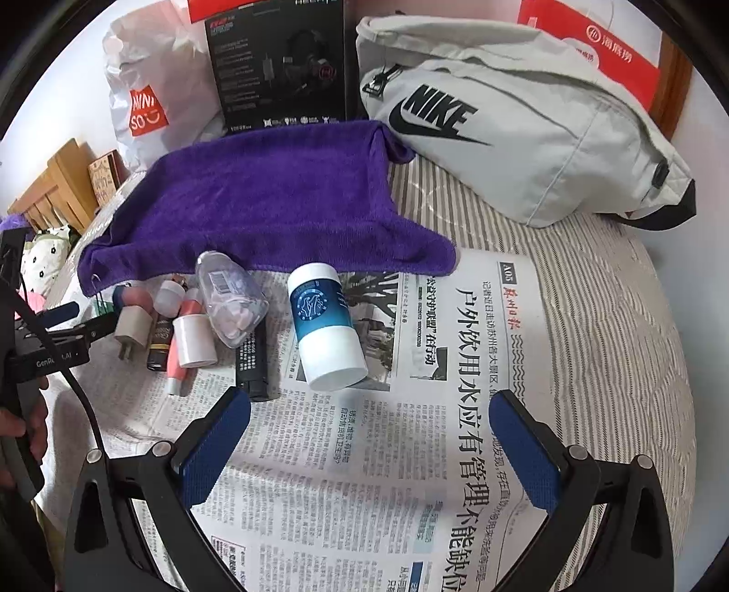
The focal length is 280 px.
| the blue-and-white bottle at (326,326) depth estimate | 15 centimeters |
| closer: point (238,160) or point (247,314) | point (247,314) |
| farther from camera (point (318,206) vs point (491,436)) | point (318,206) |
